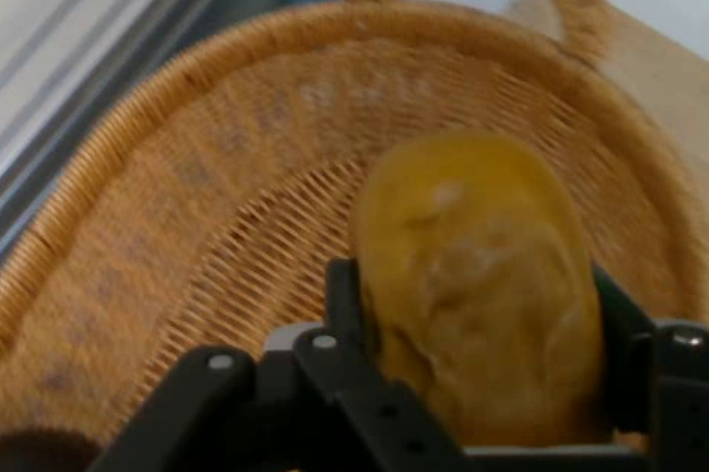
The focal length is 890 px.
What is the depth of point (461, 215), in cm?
15.2
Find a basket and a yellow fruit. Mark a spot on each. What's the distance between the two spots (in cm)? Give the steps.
Basket: pixel (196, 243), depth: about 42.6 cm
Yellow fruit: pixel (474, 287), depth: about 14.8 cm
Offset across the image: about 8.0 cm
Depth offset = 42.6 - 14.8 = 27.8 cm
Straight-line distance = sqrt(offset across the image^2 + depth offset^2) = sqrt(8.0^2 + 27.8^2) = 28.9 cm
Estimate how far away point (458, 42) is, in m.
0.383
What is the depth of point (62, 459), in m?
0.339
